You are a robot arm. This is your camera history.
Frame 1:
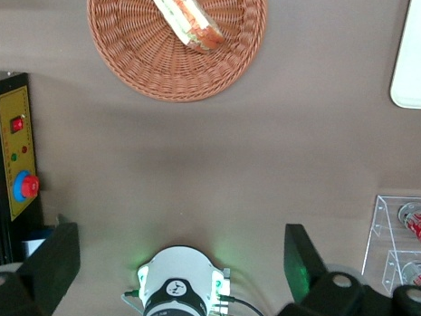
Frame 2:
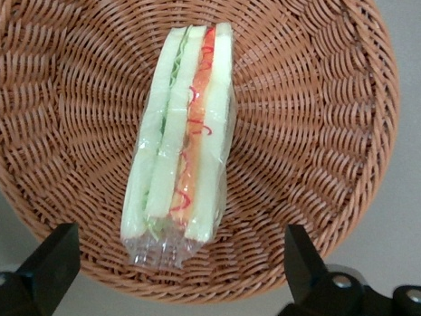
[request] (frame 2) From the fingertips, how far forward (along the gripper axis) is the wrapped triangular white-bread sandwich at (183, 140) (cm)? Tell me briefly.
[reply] Estimated 4.1cm.
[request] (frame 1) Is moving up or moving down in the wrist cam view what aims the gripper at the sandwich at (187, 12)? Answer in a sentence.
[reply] Go up.
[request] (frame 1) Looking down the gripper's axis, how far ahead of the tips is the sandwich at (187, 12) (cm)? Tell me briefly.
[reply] 38.7cm in the pointing direction.
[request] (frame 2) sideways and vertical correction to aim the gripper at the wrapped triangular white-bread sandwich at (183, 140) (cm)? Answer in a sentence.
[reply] Correction is 0.3cm left and 3.3cm up.
